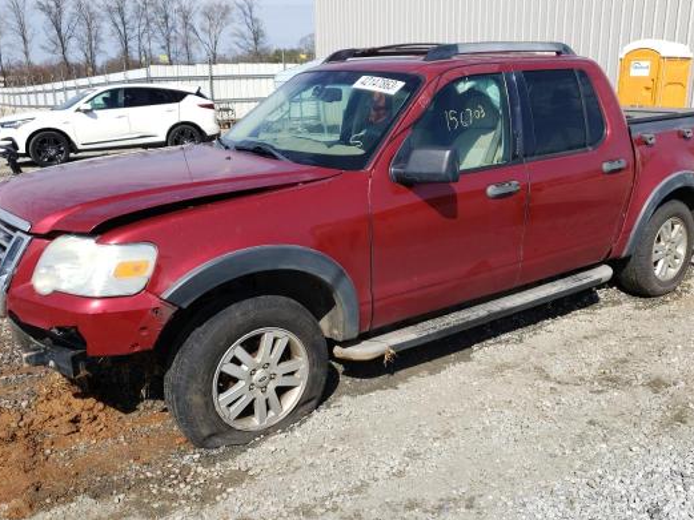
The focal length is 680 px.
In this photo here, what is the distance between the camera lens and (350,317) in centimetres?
360

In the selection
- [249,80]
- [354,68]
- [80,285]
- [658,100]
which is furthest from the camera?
[249,80]

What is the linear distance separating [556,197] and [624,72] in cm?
903

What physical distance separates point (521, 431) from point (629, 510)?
759 millimetres

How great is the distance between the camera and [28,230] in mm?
3076

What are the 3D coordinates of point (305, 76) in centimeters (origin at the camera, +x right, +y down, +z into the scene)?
(-28, -124, 462)

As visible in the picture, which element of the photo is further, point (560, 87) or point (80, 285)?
point (560, 87)

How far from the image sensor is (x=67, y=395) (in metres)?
3.91

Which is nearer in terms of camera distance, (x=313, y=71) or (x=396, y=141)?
(x=396, y=141)

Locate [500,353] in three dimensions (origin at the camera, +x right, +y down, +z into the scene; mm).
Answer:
(1028, 625, 4536)

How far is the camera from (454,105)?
3927mm

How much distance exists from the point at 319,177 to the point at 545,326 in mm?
2405

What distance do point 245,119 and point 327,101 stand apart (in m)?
0.74

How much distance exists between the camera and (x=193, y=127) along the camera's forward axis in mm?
15892

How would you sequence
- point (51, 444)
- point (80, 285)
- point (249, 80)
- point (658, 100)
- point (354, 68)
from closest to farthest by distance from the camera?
point (80, 285) → point (51, 444) → point (354, 68) → point (658, 100) → point (249, 80)

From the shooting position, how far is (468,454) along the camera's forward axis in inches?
132

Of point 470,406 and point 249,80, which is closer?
point 470,406

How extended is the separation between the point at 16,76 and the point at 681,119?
65.8 m

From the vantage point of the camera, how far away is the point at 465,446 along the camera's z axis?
3435 mm

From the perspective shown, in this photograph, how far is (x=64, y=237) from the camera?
3033 millimetres

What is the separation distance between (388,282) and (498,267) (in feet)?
2.80

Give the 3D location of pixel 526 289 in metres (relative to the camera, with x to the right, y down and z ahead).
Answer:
(1.22, 0.20, 4.58)

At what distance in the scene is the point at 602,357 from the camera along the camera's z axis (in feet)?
14.6
